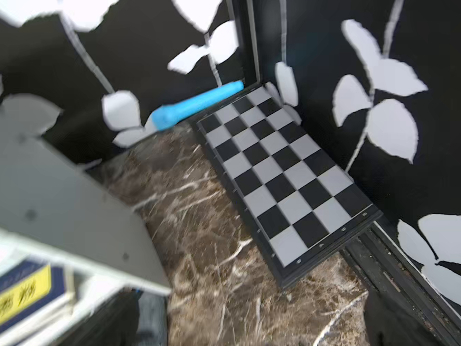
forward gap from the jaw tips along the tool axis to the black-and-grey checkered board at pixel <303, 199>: 25.0 centimeters
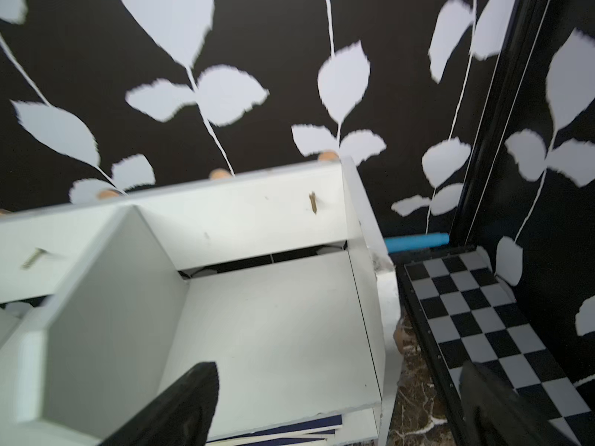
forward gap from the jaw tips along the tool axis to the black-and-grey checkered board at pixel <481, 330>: 24.6 centimeters
